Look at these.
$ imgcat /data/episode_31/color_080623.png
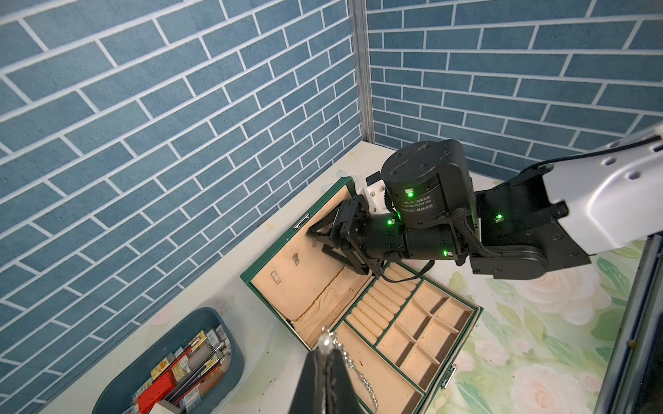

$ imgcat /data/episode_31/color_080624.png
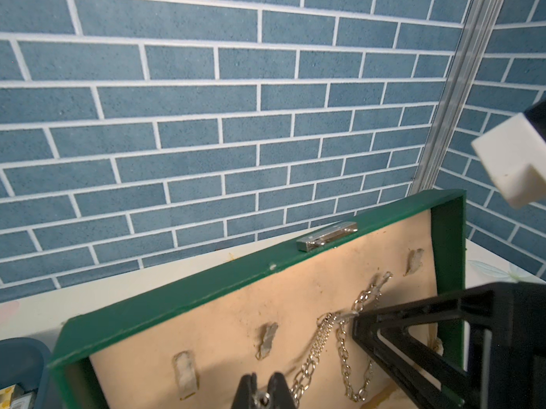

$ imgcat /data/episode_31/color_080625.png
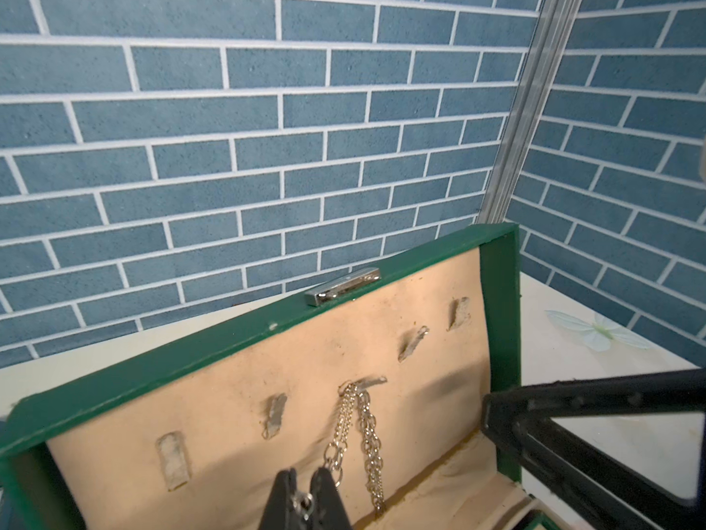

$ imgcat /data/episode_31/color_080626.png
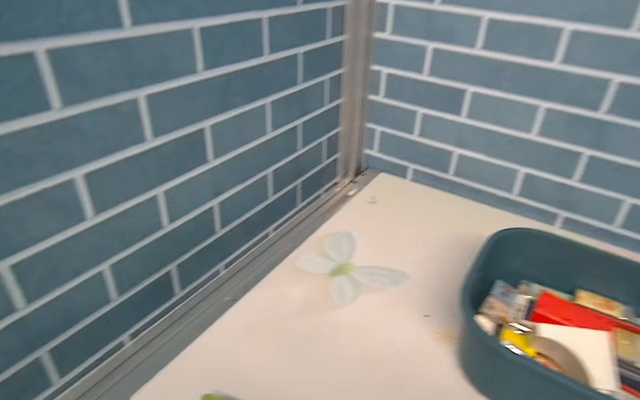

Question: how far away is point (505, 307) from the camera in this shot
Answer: Estimated at 33.2 cm.

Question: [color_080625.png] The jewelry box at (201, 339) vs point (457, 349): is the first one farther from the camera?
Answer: Nope

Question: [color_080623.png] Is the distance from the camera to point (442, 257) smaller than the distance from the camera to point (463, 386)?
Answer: Yep

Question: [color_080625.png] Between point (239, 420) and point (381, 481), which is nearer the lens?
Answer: That's point (239, 420).

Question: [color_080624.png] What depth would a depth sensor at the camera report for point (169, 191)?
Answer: Roughly 40.3 cm.

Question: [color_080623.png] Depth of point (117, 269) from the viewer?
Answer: I'd say 48.7 cm.

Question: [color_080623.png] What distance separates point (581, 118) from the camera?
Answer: Maybe 45.1 cm.

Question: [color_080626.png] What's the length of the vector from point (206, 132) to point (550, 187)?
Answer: The distance is about 41.4 cm.

